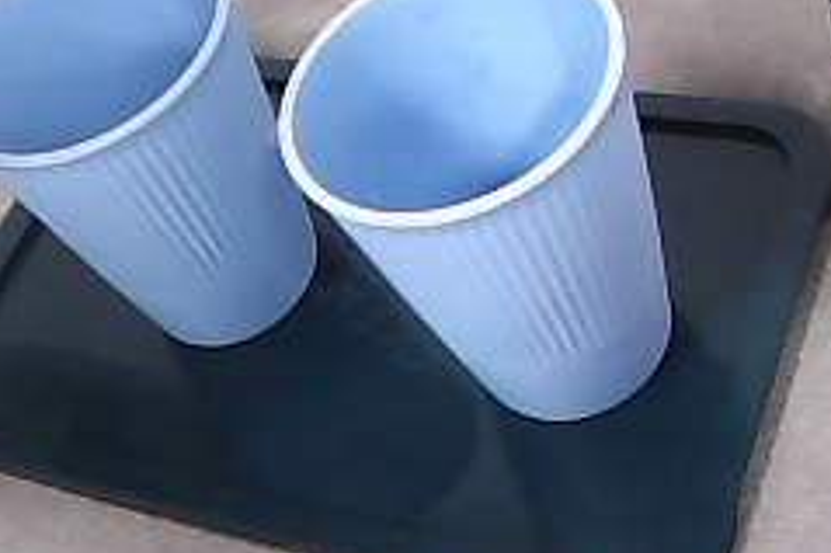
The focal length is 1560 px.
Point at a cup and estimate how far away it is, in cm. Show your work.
Pixel: (95, 81)
Edges: (56, 235), (248, 43)
Size in the image = sqrt((248 - 56)**2 + (235 - 43)**2) = 272 px
Actual size ~ 7.3 cm
Depth = focal length * actual size / size in the image = 1560 * 7.3 / 272 = 41.9 cm
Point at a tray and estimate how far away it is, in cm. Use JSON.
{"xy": [335, 439], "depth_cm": 43.4}
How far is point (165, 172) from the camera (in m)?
0.401
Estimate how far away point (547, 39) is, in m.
0.387
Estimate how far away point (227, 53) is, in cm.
40.4
